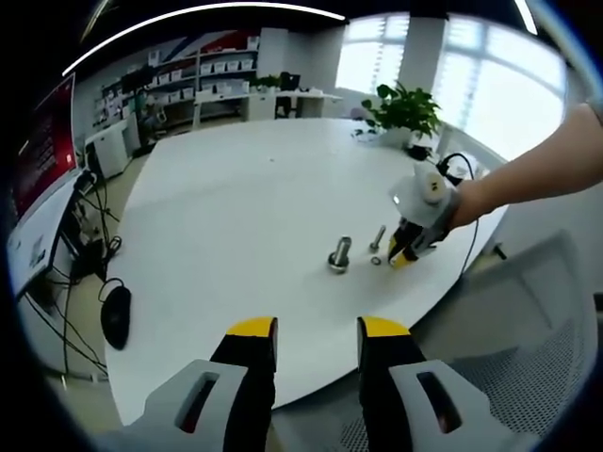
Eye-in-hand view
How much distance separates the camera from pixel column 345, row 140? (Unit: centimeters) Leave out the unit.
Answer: 85.0
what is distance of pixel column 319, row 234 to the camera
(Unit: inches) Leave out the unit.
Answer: 15.3
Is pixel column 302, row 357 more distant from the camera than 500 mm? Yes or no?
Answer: No
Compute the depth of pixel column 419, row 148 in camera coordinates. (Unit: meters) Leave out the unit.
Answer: 0.856
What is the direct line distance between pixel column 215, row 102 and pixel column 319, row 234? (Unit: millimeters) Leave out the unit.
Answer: 5416
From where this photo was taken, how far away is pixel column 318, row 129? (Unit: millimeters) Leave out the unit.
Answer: 946
